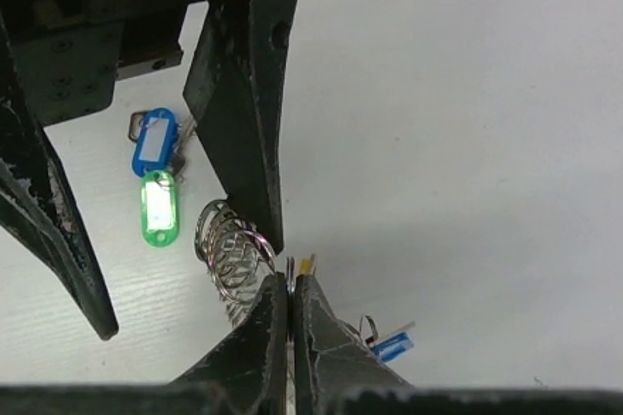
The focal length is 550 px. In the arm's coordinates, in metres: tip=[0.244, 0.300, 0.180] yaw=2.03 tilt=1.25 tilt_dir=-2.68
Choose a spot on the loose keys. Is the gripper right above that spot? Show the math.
Loose keys: at (153, 146)
Where the gripper would land: (298, 359)
Gap right in the picture ≈ -0.092 m
Gap up in the picture ≈ 0.132 m
Picture right, in the arm's axes = (cos(yaw), sin(yaw)) = (cos(2.03), sin(2.03)) = (-0.443, 0.896)
Picture up, in the arm's axes = (-sin(yaw), cos(yaw)) = (-0.896, -0.443)
Move = gap right × picture right + gap up × picture up = -0.092 × (-0.443, 0.896) + 0.132 × (-0.896, -0.443) = (-0.078, -0.141) m
Goal = tip + move = (0.244, 0.300) + (-0.078, -0.141) = (0.166, 0.159) m
Length of the move = √((-0.078)² + (-0.141)²) = 0.161 m
Lined up (within 0.02 m)? 0.161 ≥ 0.02, so no
